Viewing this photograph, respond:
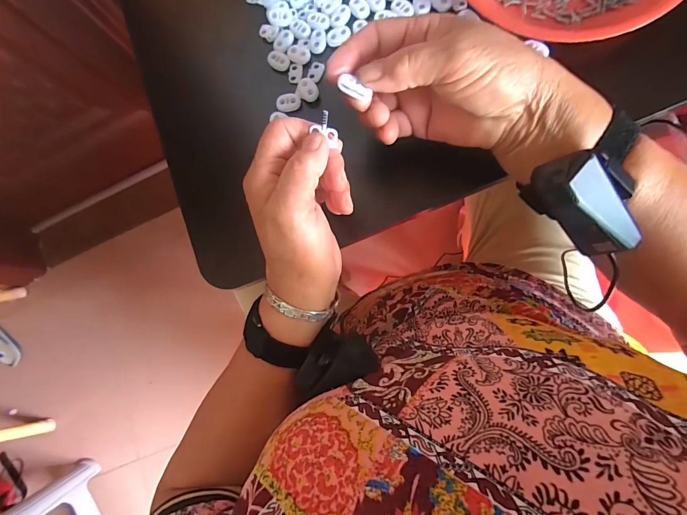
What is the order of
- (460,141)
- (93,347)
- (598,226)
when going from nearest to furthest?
(598,226), (460,141), (93,347)

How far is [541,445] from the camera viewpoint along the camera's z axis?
156 mm

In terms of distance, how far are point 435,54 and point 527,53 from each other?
52mm

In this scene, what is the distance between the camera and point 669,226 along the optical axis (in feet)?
0.696

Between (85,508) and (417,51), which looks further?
(85,508)

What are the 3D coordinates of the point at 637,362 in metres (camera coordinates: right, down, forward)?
(0.149, 0.053, 0.180)

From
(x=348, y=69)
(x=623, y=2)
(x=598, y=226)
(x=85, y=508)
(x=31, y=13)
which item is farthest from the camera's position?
(x=85, y=508)

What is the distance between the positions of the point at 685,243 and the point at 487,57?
16.3cm

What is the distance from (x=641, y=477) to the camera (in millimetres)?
130

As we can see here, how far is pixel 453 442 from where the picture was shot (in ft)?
0.560

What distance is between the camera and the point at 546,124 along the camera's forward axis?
215 mm

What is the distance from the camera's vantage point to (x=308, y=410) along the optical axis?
22.0 cm

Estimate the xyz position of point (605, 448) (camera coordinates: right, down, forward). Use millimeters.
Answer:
(106, 78, 143)

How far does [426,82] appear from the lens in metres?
0.211

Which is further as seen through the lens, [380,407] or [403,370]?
[403,370]

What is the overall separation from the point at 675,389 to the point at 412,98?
0.726ft

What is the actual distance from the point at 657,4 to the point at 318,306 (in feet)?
1.100

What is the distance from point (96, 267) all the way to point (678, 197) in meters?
1.447

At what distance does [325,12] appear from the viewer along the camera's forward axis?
32.6 cm

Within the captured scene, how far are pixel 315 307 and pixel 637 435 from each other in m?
0.172

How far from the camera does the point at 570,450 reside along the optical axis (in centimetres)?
15.0

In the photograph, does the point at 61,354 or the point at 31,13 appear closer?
the point at 31,13

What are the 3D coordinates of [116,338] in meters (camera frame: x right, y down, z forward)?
(-0.783, 0.280, 1.220)
